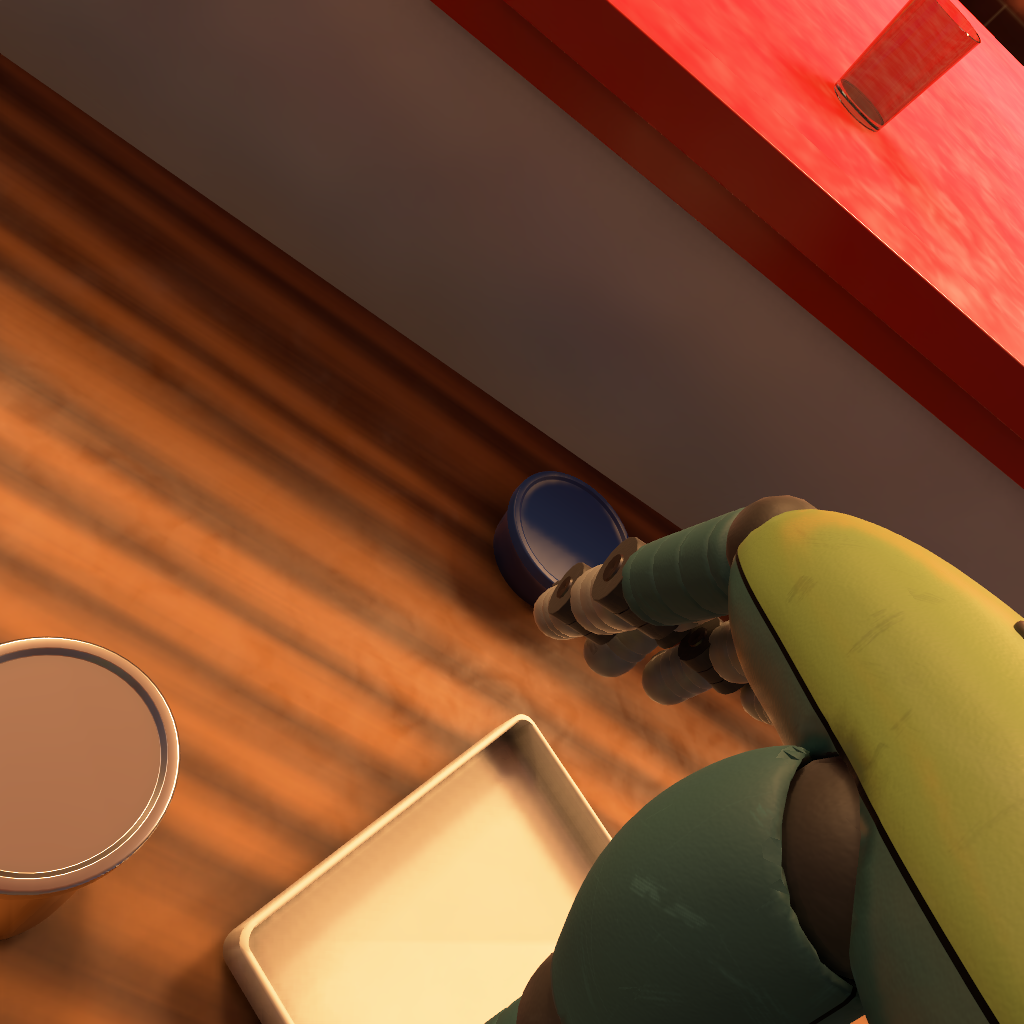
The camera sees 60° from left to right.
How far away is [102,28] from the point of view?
0.719 meters

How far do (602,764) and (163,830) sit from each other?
11.55 inches

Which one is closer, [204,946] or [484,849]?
[204,946]

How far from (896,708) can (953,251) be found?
77.4 cm

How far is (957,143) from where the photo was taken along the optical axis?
974 mm

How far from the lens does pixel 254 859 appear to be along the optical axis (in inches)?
17.93

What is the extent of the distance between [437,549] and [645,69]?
0.339m

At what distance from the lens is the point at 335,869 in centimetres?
47.1

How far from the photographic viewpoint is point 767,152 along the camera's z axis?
1.857 feet

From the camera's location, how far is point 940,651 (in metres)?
0.095

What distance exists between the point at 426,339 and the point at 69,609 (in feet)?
1.556

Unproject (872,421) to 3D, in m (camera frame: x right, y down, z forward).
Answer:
(0.327, -0.082, 0.805)

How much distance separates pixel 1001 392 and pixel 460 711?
45.0cm

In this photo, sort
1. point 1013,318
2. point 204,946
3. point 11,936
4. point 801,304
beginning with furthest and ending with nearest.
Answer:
point 1013,318 > point 801,304 > point 204,946 > point 11,936

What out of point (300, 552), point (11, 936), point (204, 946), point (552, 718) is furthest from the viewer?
point (552, 718)

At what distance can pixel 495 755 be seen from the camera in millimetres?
564

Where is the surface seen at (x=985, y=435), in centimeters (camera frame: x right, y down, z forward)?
(38.9, -6.3, 72.9)

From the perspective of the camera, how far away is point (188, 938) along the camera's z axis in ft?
1.381

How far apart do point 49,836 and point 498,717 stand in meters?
0.323

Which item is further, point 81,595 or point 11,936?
point 81,595

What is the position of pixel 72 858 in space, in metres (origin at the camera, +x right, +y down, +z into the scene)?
(-0.148, 0.117, 0.299)

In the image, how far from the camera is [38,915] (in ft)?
1.166

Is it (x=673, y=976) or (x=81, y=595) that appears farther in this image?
(x=81, y=595)
